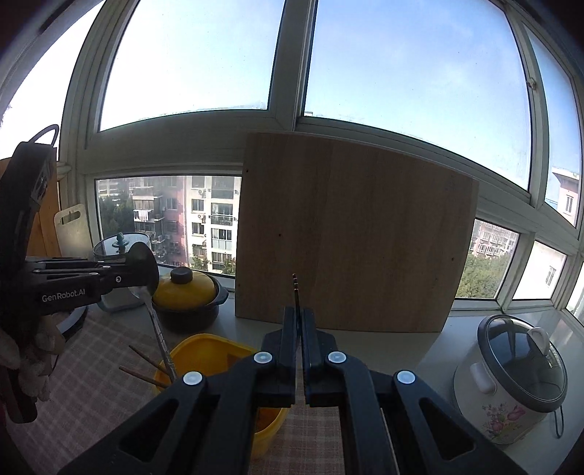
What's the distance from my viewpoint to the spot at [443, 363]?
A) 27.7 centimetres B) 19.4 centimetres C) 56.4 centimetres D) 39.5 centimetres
D
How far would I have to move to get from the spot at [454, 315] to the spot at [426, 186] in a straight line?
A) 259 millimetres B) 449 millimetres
B
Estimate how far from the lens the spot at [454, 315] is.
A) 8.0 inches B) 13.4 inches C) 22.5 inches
C
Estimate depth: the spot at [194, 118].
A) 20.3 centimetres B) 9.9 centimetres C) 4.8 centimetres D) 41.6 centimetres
D
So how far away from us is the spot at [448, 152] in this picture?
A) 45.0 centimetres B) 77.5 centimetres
A
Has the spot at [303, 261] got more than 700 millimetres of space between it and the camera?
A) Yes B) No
B
